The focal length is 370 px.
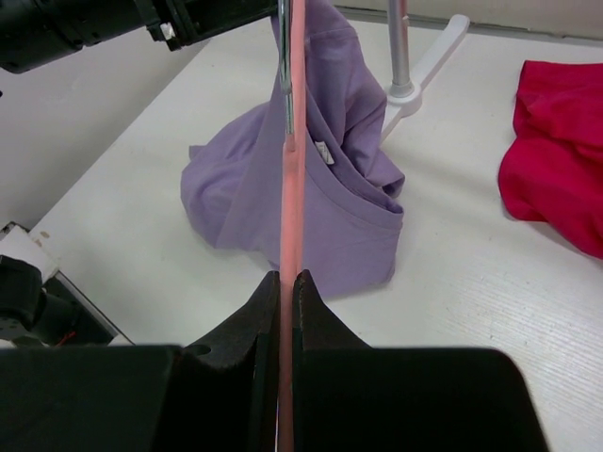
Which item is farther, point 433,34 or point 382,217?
point 433,34

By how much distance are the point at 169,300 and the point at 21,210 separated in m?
0.477

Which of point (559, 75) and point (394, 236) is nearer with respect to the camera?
point (394, 236)

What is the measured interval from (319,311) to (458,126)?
50.8 cm

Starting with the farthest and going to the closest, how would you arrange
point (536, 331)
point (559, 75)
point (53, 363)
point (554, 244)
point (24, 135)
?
point (24, 135) → point (559, 75) → point (554, 244) → point (536, 331) → point (53, 363)

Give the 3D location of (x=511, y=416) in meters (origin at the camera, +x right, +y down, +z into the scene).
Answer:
(0.017, 0.015, 0.030)

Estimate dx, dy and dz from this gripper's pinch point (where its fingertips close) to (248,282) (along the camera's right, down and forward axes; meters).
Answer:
(-0.070, 0.054, 0.361)

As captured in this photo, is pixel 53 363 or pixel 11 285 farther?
pixel 11 285

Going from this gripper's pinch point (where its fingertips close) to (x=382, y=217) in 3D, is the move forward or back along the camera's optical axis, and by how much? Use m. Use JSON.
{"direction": "forward", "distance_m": 0.246}

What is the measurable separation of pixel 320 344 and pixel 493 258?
0.405m

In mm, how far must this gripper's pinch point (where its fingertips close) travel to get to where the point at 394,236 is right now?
290

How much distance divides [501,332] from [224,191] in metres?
0.379

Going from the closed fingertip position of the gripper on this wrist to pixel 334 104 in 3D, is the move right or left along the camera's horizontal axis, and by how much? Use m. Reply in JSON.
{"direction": "right", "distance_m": 0.032}

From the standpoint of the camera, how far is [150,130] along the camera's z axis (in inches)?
30.07

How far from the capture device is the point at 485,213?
0.452 m

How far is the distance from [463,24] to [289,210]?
623 millimetres

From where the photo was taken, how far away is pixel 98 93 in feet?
2.531

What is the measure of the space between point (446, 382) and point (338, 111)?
0.325 metres

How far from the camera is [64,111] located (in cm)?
74.1

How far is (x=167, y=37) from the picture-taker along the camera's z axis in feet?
0.781

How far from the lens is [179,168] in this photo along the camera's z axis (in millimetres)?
675

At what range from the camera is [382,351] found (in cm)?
3.4

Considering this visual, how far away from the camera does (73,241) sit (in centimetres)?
66.8

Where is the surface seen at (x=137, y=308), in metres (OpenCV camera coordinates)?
(-0.246, 0.118, 0.547)

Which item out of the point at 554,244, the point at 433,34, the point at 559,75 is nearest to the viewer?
the point at 554,244

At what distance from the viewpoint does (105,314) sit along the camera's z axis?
0.561 metres

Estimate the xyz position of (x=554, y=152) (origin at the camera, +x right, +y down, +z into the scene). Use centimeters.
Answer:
(30.7, -9.4, 45.0)
